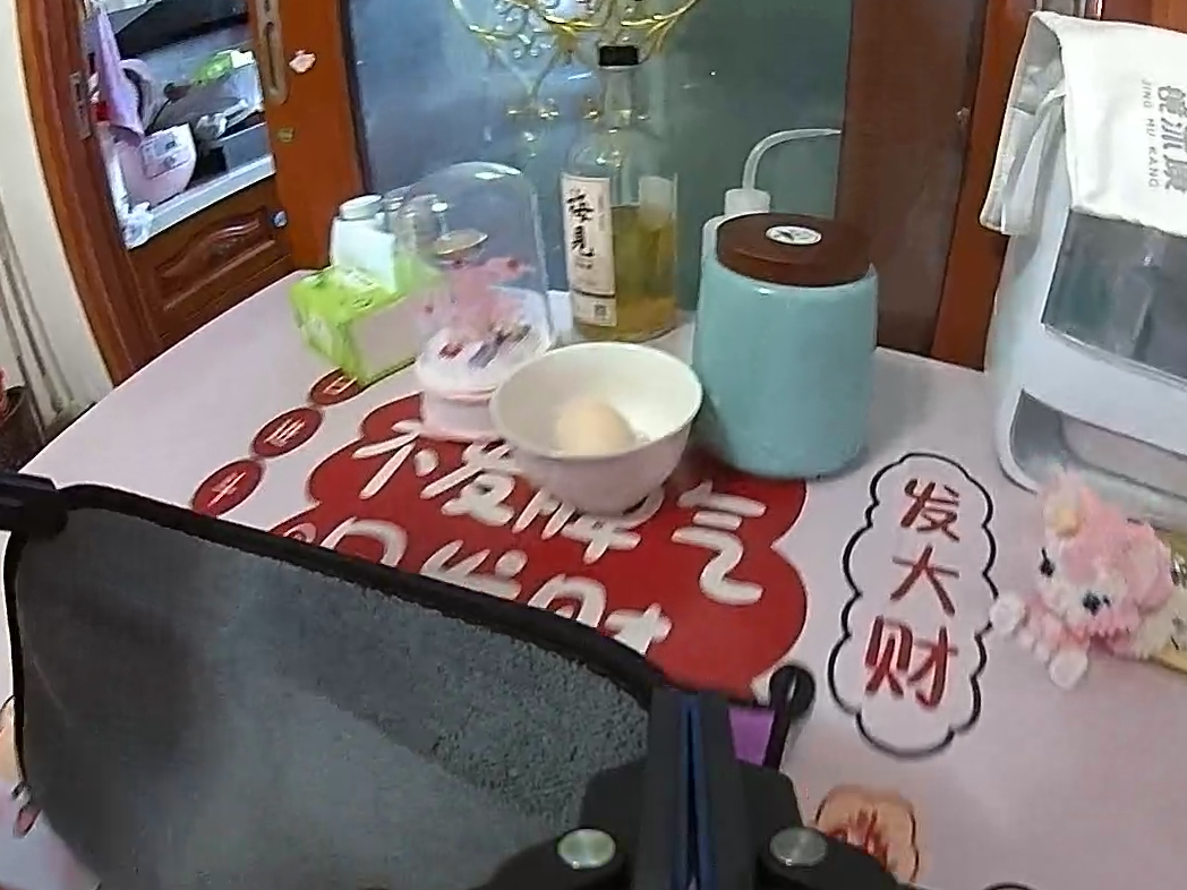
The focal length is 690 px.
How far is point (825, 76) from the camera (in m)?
0.450
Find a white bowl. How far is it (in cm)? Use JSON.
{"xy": [654, 390], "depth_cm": 39.5}
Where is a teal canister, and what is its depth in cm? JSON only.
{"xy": [785, 323], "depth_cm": 34.5}
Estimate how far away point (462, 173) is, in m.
0.376
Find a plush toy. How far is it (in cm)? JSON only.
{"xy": [1107, 589], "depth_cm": 27.5}
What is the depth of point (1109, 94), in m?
0.239
